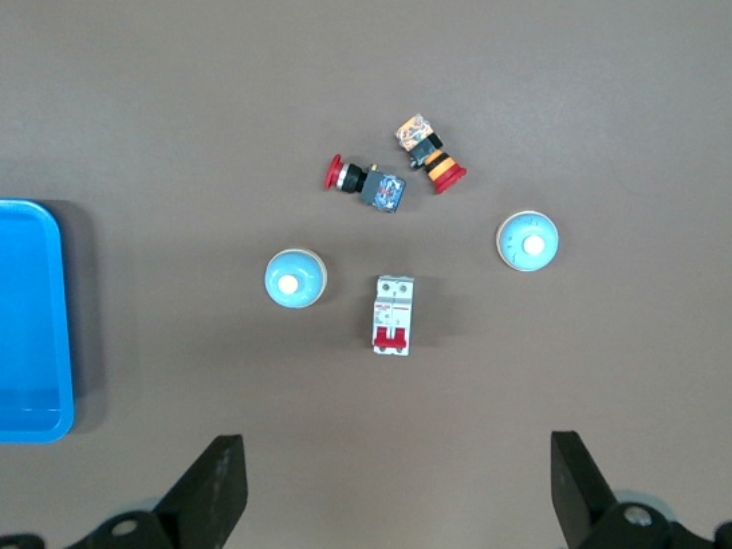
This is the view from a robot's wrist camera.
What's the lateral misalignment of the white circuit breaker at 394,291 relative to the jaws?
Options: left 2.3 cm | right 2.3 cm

left 2.3 cm

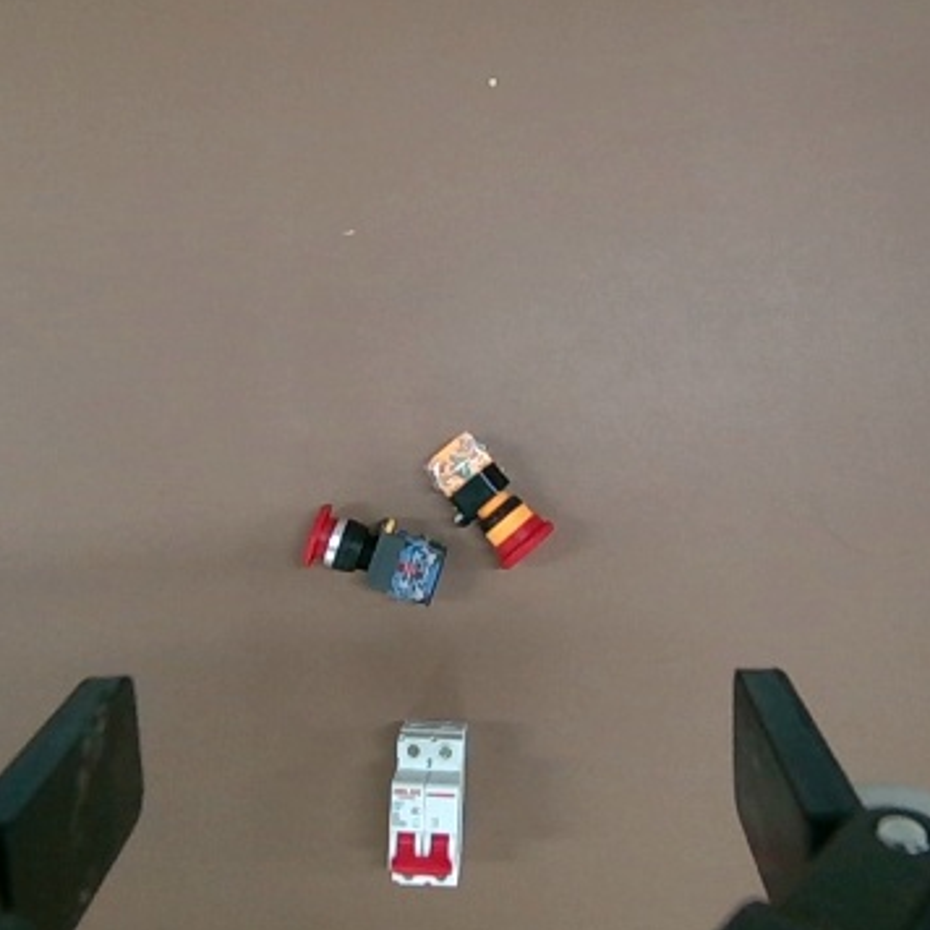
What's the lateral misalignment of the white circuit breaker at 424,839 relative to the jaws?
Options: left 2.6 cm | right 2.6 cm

left 2.6 cm

